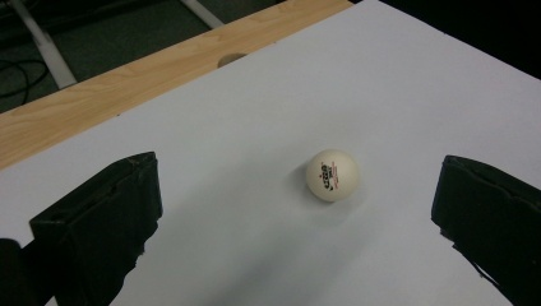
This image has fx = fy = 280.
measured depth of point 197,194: 22 cm
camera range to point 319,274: 19 cm
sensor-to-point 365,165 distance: 24 cm
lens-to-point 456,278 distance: 19 cm
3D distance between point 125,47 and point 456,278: 157 cm
